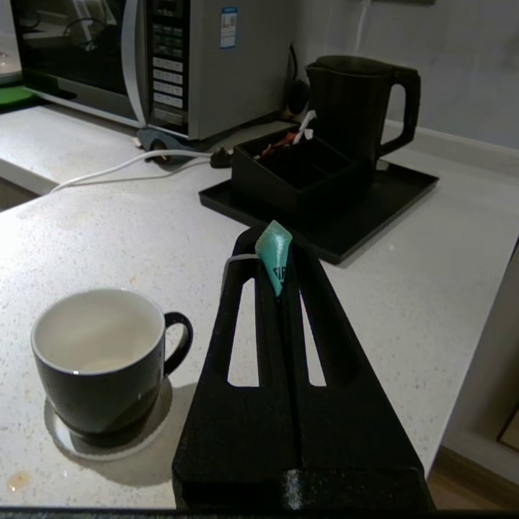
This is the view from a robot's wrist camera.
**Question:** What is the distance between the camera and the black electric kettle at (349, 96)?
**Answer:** It's 71.0 cm away.

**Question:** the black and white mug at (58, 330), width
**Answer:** 10.1 cm

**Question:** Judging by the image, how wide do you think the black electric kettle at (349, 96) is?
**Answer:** Close to 17.4 cm.

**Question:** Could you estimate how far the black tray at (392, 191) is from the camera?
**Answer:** Close to 77.4 cm.

